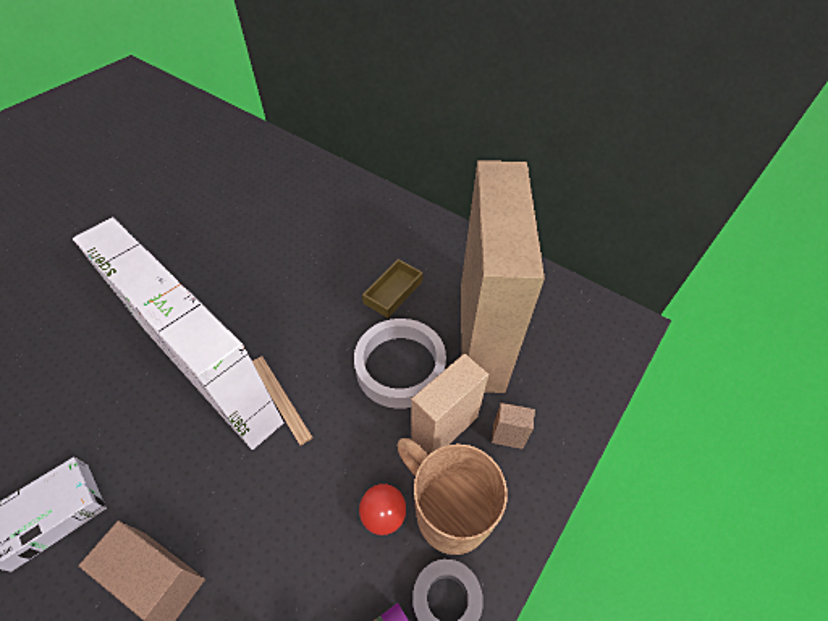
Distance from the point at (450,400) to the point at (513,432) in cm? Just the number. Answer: 8
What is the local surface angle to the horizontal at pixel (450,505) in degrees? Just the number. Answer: 0
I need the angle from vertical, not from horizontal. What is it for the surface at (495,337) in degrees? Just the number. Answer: 0
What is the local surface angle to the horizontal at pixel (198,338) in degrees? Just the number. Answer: 0
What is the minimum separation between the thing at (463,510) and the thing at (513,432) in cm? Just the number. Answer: 4
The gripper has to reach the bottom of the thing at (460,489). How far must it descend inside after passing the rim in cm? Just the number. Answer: 7
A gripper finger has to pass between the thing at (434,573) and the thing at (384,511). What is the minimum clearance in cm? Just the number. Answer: 4
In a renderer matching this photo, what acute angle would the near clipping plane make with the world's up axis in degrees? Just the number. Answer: 53
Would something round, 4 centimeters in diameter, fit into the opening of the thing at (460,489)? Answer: Yes.
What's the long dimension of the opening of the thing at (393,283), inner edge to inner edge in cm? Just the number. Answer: 6
